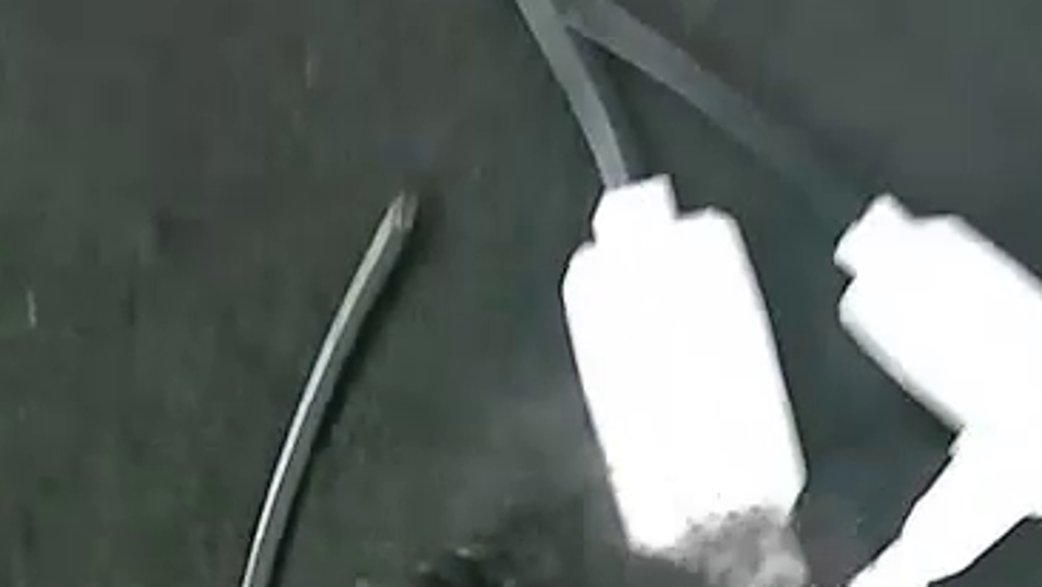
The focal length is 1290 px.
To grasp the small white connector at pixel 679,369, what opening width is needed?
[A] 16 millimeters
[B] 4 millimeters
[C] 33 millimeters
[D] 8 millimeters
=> C
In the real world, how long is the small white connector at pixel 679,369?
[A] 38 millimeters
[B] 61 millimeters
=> B
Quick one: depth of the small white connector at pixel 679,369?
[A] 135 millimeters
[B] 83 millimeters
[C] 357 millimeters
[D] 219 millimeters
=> D
